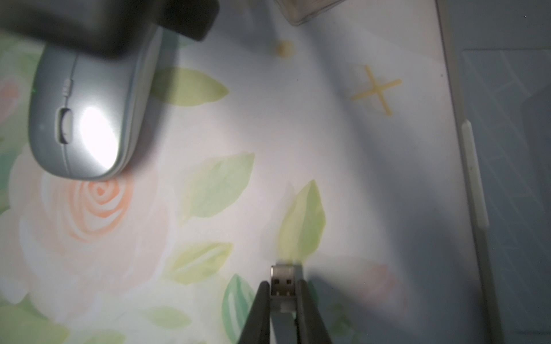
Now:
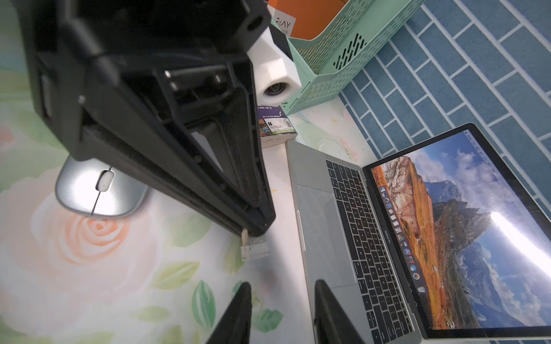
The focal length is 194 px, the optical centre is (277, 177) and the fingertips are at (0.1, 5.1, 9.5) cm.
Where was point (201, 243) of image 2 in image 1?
[234, 211]
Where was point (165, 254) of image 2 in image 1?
[180, 230]
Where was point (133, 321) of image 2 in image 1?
[145, 324]
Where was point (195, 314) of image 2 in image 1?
[227, 327]
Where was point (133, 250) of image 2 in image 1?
[138, 223]
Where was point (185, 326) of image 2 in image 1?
[211, 342]
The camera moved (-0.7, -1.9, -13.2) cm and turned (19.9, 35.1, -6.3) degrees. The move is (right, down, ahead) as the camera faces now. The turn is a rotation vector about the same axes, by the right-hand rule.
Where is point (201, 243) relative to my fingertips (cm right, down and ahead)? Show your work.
In image 1: (234, 211)
Lens distortion: small
Without the rotation = (234, 211) rotated by (-19.9, -35.1, 6.3) degrees = (23, 313)
Shift in x = 23 - 201 = -178 px
Pixels from centre = 23 - 277 = -254 px
Depth = (focal length · move right - pixels from centre · move ahead) / shift = (194 · (-0.7) - (-254) · (-13.2)) / (-178) = (-135.8 - 3352.8) / (-178) = -3488.6 / (-178) = 19.6 cm
Right of the camera ≈ -7.7 cm
Down from the camera ≈ 6.2 cm
From the fingertips = (right, down, depth) - fingertips = (-7.7, 6.2, 19.6) - (0.1, 5.1, 9.5) = (-7.8, 1.1, 10.1) cm
Between the fingers? no
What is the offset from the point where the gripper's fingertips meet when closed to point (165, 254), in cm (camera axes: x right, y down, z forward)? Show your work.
In image 1: (180, 230)
Lens distortion: small
Without the rotation = (180, 230) rotated by (-19.9, -35.1, 6.3) degrees = (-208, 394)
Shift in x = -208 - 165 = -373 px
Pixels from centre = -208 - 277 = -485 px
Depth = (focal length · move right - pixels from centre · move ahead) / shift = (194 · (-0.7) - (-485) · (-13.2)) / (-373) = (-135.8 - 6402) / (-373) = -6537.8 / (-373) = 17.5 cm
Right of the camera ≈ -10.2 cm
Down from the camera ≈ 6.5 cm
From the fingertips = (right, down, depth) - fingertips = (-10.2, 6.5, 17.5) - (0.1, 5.1, 9.5) = (-10.3, 1.4, 8.0) cm
Between the fingers? no
